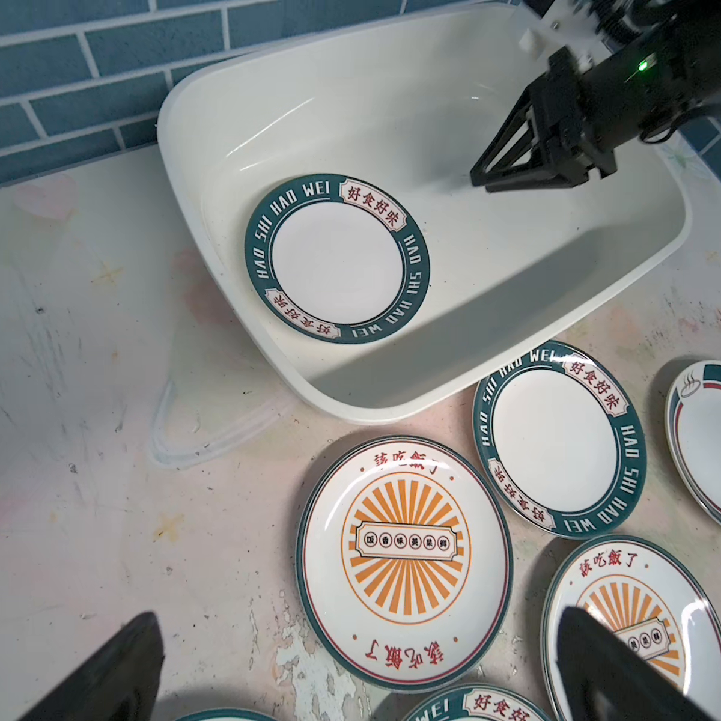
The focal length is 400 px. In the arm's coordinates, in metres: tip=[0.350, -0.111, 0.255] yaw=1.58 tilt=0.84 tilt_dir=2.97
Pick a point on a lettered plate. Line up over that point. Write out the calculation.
Lettered plate: pixel (402, 536)
Where the gripper would land: (301, 564)
Gap right in the image ≈ 0.084 m
Gap up in the image ≈ 0.018 m
Image right, in the arm's axes = (cos(yaw), sin(yaw)) = (cos(1.58), sin(1.58)) = (-0.009, 1.000)
Image up, in the arm's axes = (-sin(yaw), cos(yaw)) = (-1.000, -0.009)
Move = gap right × image right + gap up × image up = 0.084 × (-0.009, 1.000) + 0.018 × (-1.000, -0.009) = (-0.019, 0.084) m
Target = tip + move = (0.350, -0.111) + (-0.019, 0.084) = (0.331, -0.027) m
Length of the move = √((-0.019)² + 0.084²) = 0.086 m
Lined up to begin with (within 0.02 m)? 0.086 ≥ 0.02, so no
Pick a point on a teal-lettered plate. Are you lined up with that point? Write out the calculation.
Teal-lettered plate: pixel (334, 244)
Where the gripper would land: (301, 564)
Gap right in the image ≈ 0.018 m
Gap up in the image ≈ 0.269 m
Image right, in the arm's axes = (cos(yaw), sin(yaw)) = (cos(1.58), sin(1.58)) = (-0.009, 1.000)
Image up, in the arm's axes = (-sin(yaw), cos(yaw)) = (-1.000, -0.009)
Move = gap right × image right + gap up × image up = 0.018 × (-0.009, 1.000) + 0.269 × (-1.000, -0.009) = (-0.269, 0.016) m
Target = tip + move = (0.350, -0.111) + (-0.269, 0.016) = (0.081, -0.095) m
Length of the move = √((-0.269)² + 0.016²) = 0.269 m
Lined up (within 0.02 m)? 0.269 ≥ 0.02, so no
